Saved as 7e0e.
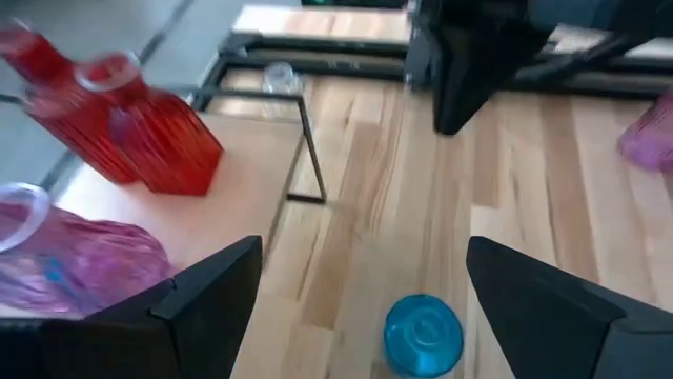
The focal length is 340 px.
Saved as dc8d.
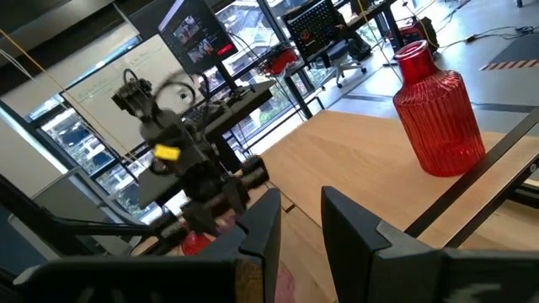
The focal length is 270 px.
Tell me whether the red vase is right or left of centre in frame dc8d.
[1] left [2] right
[2]
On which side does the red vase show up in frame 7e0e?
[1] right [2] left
[2]
